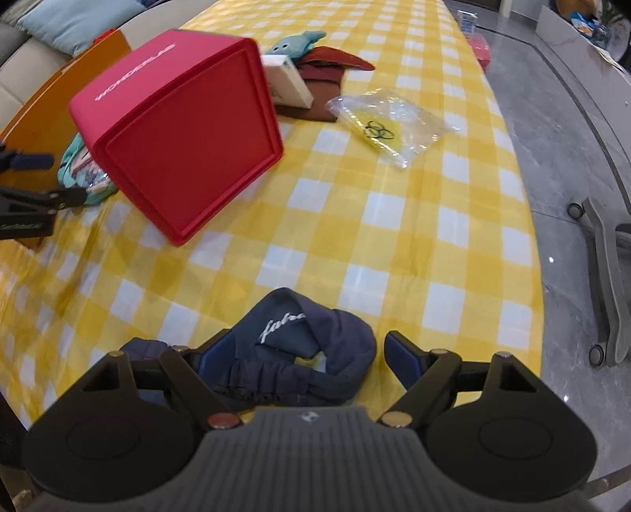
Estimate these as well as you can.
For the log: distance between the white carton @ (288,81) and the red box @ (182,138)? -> My estimate is 11.6 centimeters.
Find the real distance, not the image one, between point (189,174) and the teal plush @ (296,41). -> I'd say 24.4 centimeters.
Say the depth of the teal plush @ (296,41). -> Maybe 28.5 centimeters.
